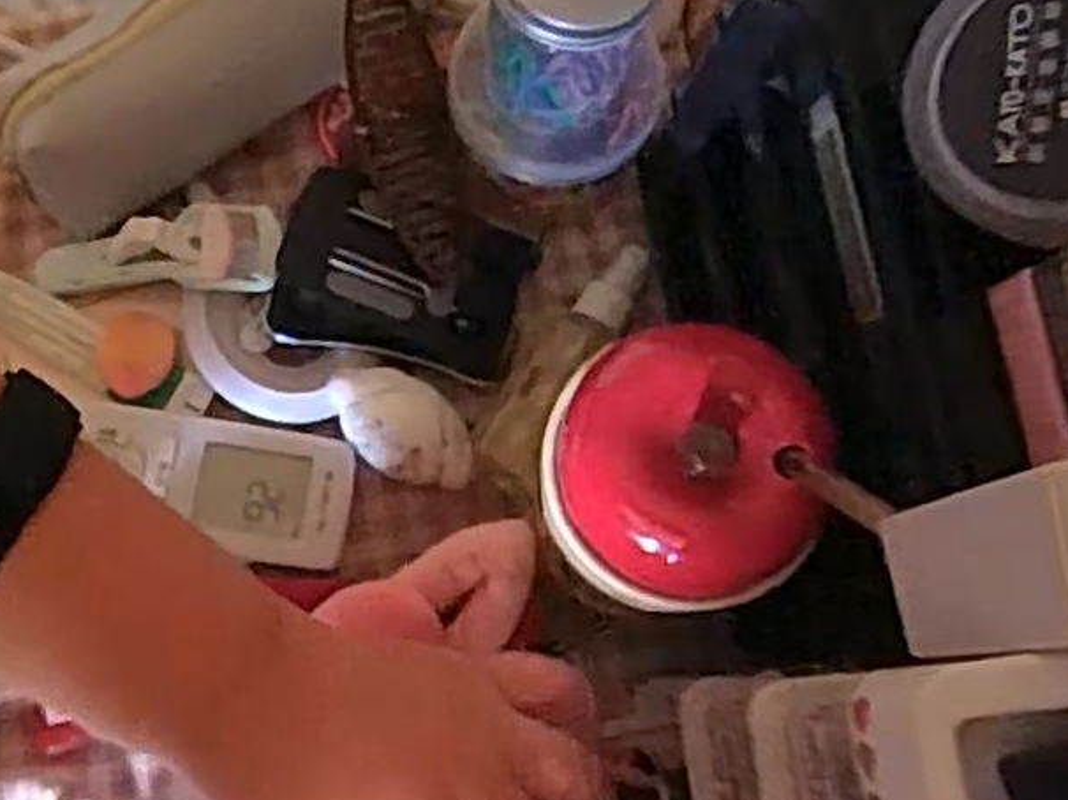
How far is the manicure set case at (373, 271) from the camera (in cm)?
48.4
